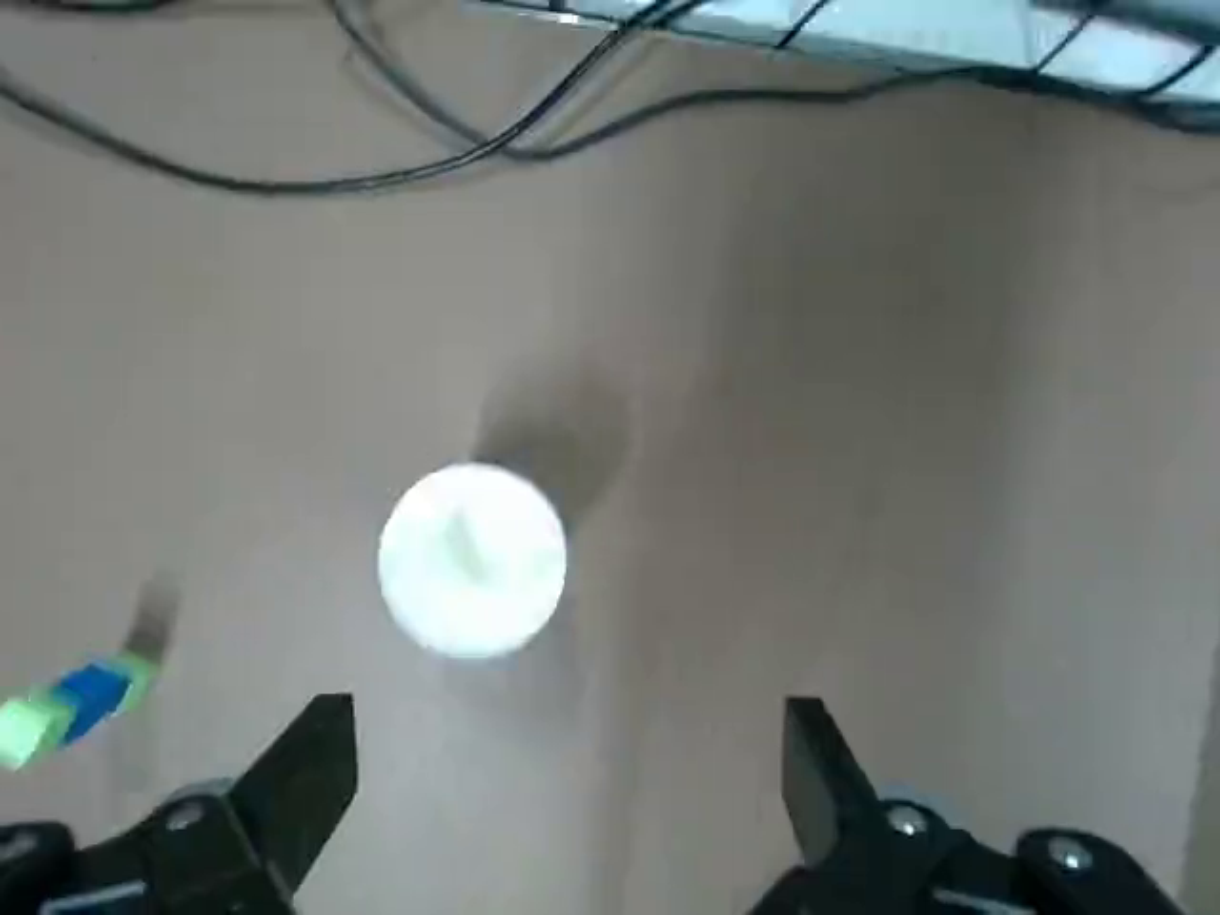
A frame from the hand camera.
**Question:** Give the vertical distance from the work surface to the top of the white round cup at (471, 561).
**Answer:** About 0.09 m.

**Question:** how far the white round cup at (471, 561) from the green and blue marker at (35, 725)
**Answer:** About 0.21 m.

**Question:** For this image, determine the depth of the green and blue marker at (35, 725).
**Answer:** About 0.32 m.

